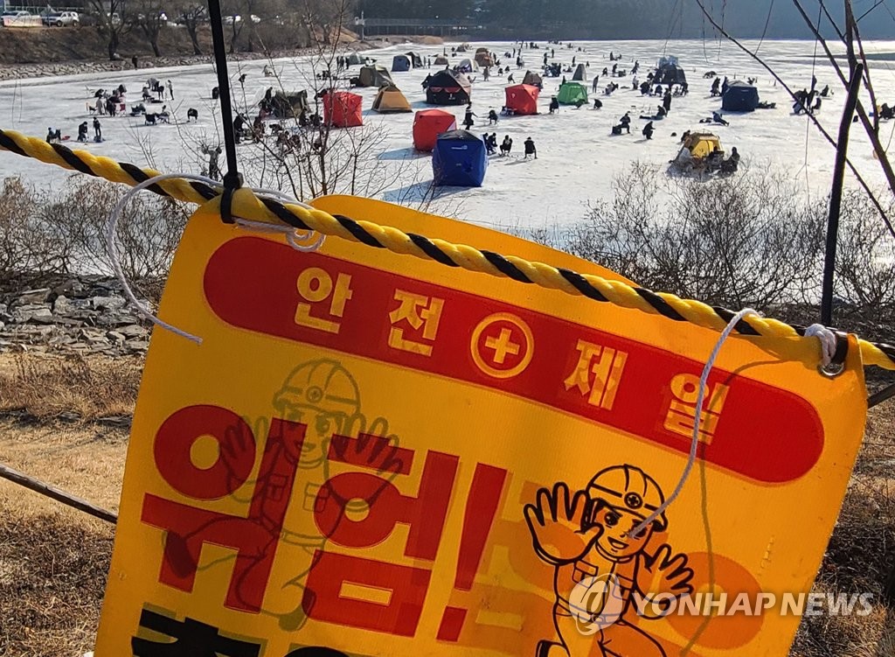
To grasp the white nylon cord seen at (697, 420), the gripper must open about 0.4 cm.
The distance from the white nylon cord seen at (697, 420) to the metal pole seen at (839, 195) is 21.2 cm.
Looking through the camera, the white nylon cord seen at (697, 420) is about 77.4 cm away.
